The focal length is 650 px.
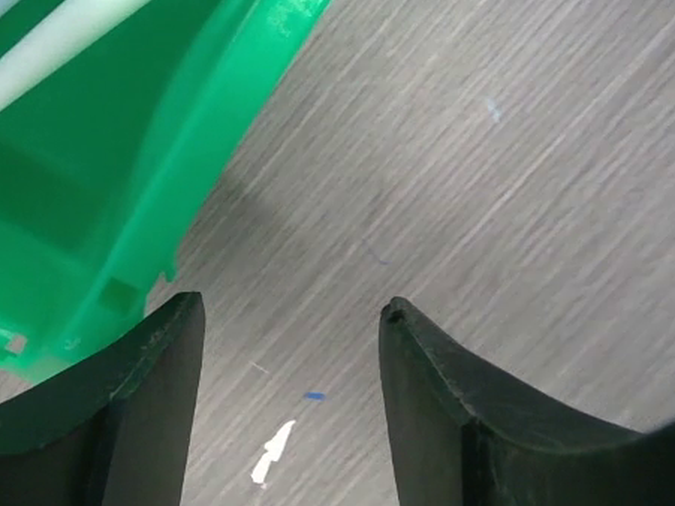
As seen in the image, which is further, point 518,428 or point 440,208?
point 440,208

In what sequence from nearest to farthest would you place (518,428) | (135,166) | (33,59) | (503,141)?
(518,428) → (33,59) → (135,166) → (503,141)

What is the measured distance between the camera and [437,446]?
0.090m

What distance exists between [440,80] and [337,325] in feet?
0.286

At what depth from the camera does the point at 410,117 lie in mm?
202

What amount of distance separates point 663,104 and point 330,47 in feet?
0.373

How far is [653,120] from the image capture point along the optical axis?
219 mm

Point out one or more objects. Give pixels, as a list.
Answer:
- green bin (124,186)

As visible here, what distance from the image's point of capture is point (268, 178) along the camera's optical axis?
0.199m

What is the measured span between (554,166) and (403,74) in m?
0.061

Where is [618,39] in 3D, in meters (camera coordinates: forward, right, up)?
(0.206, 0.088, 0.067)

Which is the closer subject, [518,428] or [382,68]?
[518,428]

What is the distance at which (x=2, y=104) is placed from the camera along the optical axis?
142 millimetres

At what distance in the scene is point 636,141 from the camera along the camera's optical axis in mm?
220

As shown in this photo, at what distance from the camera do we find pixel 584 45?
20.5 centimetres

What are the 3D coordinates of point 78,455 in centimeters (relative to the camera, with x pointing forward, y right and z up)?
(6.7, -2.7, -2.1)

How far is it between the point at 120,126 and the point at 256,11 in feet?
0.295

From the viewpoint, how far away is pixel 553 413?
0.083m
